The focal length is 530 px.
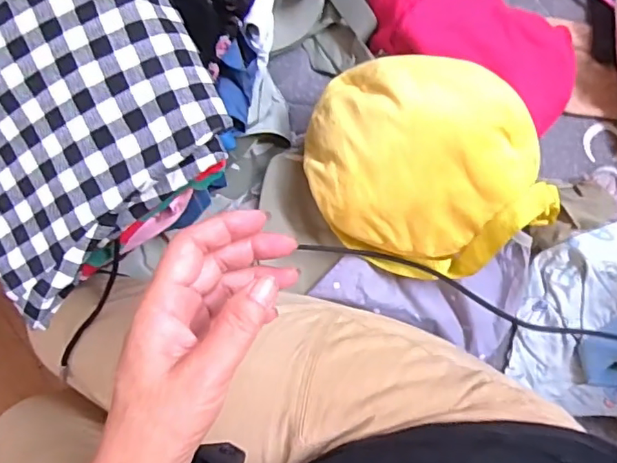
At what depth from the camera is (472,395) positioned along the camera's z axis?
0.39 m

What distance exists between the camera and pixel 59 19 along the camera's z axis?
343 mm

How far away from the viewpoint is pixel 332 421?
38.9 cm

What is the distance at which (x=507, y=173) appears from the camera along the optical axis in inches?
15.79

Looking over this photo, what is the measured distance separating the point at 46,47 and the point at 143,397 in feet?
0.77

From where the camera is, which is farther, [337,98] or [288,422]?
[337,98]

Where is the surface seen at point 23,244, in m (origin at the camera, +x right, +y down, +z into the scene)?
(-0.203, 0.009, 0.380)

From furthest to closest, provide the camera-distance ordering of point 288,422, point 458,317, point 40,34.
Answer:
point 458,317, point 288,422, point 40,34

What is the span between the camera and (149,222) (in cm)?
43.9

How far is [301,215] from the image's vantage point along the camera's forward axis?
51.6 cm

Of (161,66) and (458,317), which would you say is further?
(458,317)

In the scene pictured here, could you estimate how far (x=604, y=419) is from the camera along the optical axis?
48.7 centimetres

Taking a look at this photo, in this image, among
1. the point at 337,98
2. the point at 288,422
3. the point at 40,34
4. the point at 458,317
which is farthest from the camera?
the point at 458,317

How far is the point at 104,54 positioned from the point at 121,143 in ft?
0.19

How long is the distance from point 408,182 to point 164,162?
18.4 centimetres

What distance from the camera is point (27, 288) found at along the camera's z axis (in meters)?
0.39

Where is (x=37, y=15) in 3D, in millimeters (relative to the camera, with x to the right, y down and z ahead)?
(-174, -138, 342)

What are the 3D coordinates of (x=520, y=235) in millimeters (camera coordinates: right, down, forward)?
(195, 4, 491)

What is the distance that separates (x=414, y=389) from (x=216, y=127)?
0.762 ft

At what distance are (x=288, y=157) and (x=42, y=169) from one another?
0.22 metres

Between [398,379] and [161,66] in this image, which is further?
[398,379]

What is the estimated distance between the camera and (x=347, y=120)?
43.0cm

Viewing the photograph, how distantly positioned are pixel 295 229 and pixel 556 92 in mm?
255
